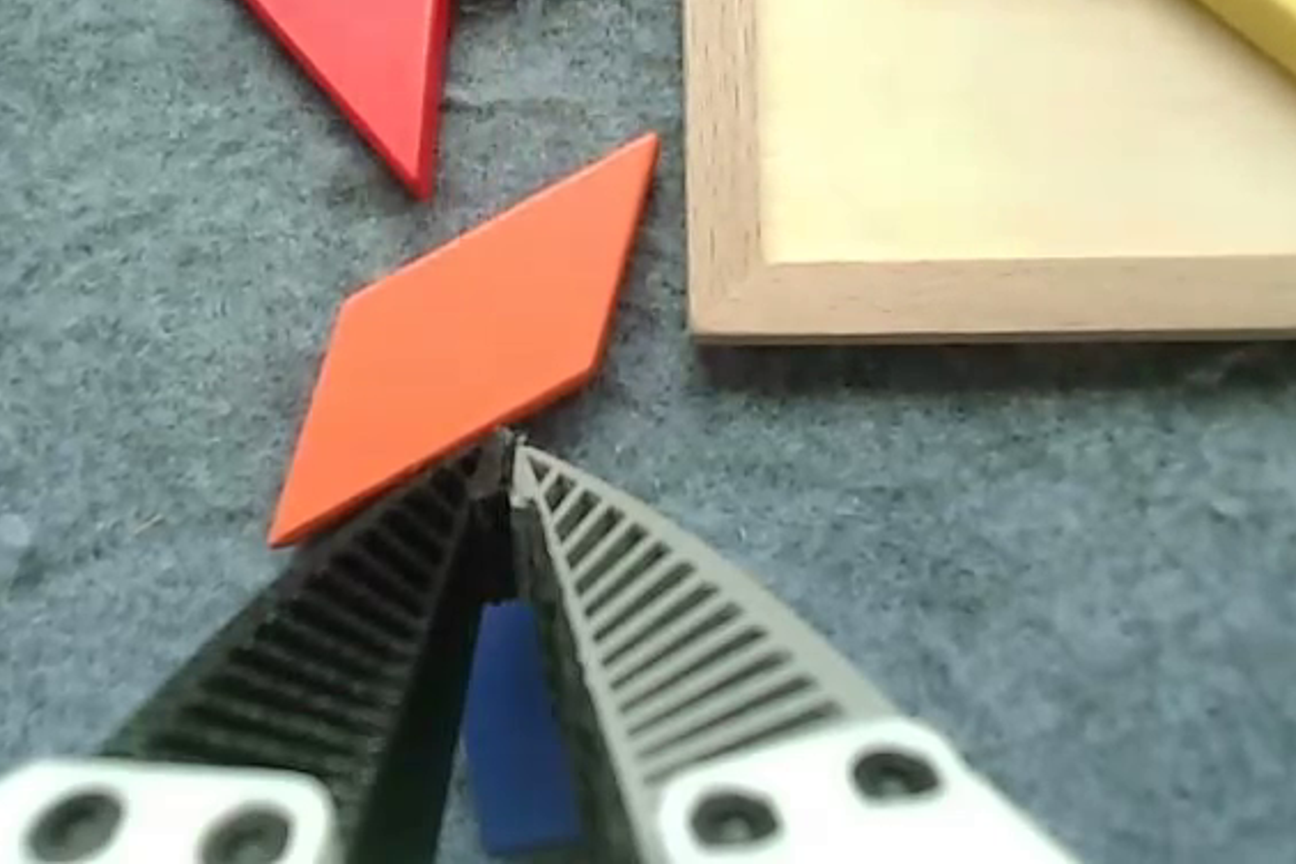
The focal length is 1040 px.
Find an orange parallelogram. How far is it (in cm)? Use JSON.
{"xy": [467, 338], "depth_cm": 13.8}
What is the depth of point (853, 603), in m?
0.134
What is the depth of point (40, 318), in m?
0.153
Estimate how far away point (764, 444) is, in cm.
14.0
